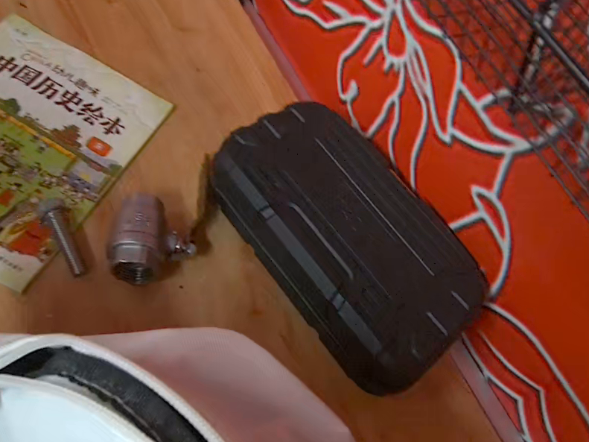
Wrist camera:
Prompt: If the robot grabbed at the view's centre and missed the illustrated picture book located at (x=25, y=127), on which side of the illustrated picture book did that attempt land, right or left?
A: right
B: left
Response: A

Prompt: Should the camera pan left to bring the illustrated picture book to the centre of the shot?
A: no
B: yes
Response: B

